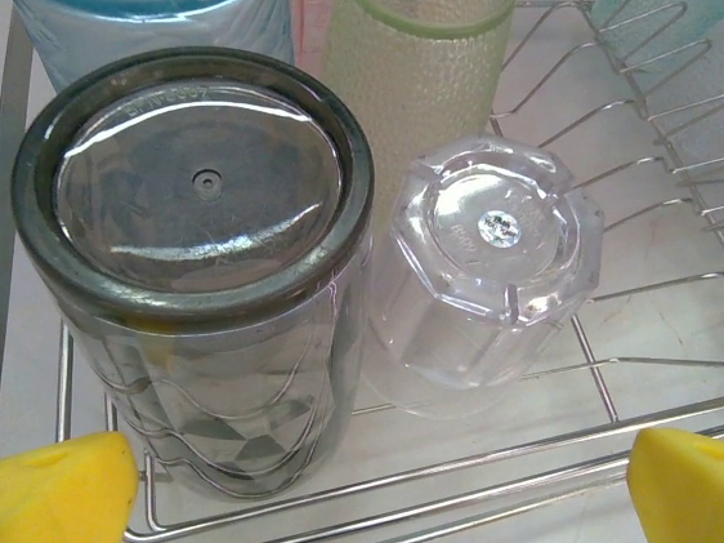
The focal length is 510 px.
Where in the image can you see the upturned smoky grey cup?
(199,217)

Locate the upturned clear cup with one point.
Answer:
(496, 262)

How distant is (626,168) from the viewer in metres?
0.323

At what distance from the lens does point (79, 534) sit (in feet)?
0.262

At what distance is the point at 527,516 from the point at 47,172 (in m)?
0.224

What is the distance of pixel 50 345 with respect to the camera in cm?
23.1

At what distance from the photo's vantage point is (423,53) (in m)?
0.160

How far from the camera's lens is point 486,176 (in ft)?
0.531

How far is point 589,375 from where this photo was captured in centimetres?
25.6

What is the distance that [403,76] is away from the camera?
0.167 m

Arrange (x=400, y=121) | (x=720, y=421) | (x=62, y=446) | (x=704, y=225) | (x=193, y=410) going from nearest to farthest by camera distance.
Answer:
(x=62, y=446)
(x=193, y=410)
(x=400, y=121)
(x=720, y=421)
(x=704, y=225)

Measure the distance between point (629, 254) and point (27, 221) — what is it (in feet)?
0.977

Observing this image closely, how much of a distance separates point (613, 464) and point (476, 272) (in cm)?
15.5

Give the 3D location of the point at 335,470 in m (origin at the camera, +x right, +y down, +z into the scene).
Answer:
(-0.011, 0.087, 0.222)

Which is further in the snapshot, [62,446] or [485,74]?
[485,74]

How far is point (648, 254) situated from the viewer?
29.5 centimetres

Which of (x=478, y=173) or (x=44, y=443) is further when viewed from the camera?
(x=44, y=443)

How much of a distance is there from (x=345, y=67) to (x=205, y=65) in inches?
3.33

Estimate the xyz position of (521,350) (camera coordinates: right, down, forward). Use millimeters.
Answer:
(53, 26, 167)
